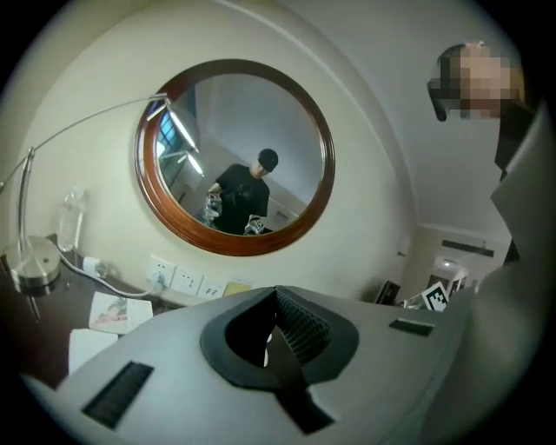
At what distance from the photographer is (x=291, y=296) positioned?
8.7cm

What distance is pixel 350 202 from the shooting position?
70.4cm

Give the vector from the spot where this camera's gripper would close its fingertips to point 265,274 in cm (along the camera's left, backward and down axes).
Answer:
(4.7, -40.4, 16.7)

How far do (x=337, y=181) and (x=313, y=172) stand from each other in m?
0.177

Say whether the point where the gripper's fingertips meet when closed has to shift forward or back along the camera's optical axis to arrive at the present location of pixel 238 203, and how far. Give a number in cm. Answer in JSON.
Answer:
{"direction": "forward", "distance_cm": 31.3}

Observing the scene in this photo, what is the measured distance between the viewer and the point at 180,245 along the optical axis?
363mm

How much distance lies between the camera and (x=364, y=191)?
0.765m

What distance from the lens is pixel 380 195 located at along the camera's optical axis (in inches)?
35.38

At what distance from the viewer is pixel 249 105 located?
0.385 m

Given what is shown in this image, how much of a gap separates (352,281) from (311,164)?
0.876 meters

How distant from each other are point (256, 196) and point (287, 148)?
234mm

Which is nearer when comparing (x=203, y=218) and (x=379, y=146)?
(x=203, y=218)

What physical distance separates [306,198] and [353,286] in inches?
33.13

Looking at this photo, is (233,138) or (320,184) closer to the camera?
(233,138)

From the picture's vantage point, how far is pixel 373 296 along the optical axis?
1219mm

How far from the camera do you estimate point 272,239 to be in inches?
19.14

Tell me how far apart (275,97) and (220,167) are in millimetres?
377

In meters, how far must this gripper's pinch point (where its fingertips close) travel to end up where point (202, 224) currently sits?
0.352

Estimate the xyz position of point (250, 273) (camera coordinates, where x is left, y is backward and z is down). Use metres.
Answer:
(0.094, -0.484, 0.206)

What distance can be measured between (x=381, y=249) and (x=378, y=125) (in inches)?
43.46

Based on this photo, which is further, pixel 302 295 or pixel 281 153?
pixel 281 153

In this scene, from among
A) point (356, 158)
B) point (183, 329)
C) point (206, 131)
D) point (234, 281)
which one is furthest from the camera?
point (356, 158)

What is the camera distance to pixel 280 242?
0.502m

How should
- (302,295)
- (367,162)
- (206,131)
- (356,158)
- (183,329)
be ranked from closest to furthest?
(183,329) → (302,295) → (206,131) → (356,158) → (367,162)

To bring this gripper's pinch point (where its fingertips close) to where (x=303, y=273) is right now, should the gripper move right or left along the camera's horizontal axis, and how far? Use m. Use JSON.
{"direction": "right", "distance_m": 0.131}

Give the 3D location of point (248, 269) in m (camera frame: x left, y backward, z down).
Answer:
(0.103, -0.478, 0.189)

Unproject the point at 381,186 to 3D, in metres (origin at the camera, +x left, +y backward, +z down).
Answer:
(-0.881, -0.894, -0.280)
